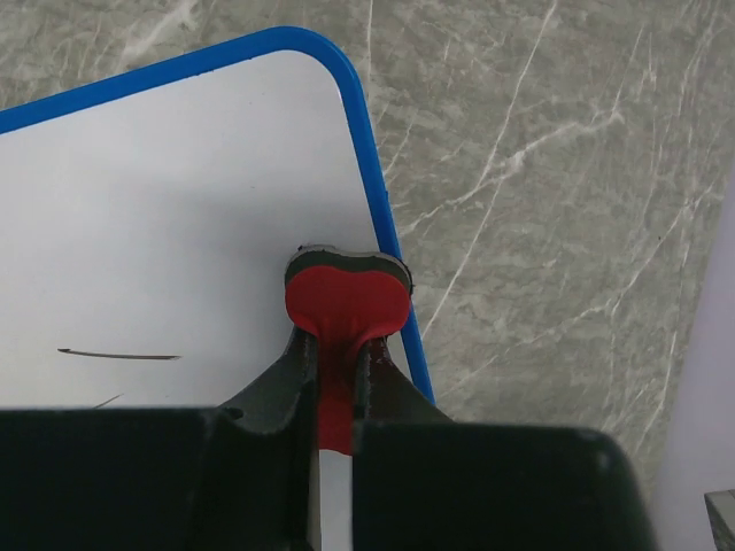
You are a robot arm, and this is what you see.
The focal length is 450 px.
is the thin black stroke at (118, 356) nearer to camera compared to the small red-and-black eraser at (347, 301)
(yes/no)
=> no
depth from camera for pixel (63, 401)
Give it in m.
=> around 0.192 m
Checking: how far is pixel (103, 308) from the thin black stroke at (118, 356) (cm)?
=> around 2.1 cm
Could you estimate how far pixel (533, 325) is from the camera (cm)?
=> around 41.4 cm
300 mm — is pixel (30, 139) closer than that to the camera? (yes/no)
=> yes
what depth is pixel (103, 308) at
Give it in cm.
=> around 17.3 cm
